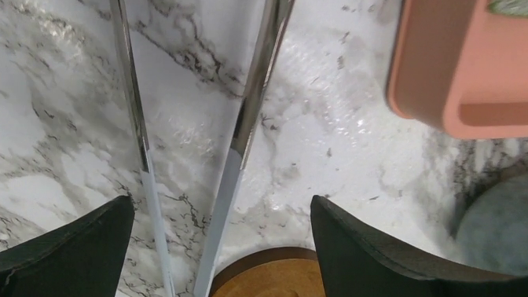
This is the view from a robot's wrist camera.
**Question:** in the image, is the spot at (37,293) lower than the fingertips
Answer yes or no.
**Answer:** Yes.

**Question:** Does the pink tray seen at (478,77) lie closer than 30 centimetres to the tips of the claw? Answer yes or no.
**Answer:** Yes

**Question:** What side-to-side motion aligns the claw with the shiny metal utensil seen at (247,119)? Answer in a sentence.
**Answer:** With respect to the gripper tips, the lateral displacement of the shiny metal utensil seen at (247,119) is 1.3 centimetres to the right.

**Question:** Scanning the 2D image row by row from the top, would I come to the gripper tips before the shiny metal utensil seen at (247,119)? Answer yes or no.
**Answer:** No.

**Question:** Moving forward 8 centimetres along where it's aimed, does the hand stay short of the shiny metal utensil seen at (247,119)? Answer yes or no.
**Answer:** No

